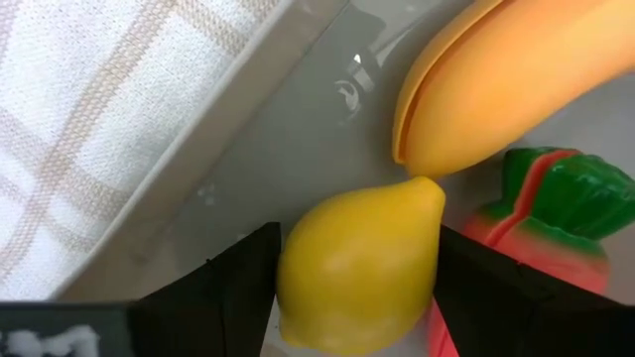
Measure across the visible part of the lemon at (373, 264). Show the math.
Real size ≈ 3.8 cm
Opposite edges: (282, 253), (435, 272)
Size in the image = √((435 - 282)² + (272 - 253)²) = 154 px
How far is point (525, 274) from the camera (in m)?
0.068
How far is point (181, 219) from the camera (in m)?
0.105
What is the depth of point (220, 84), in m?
0.077
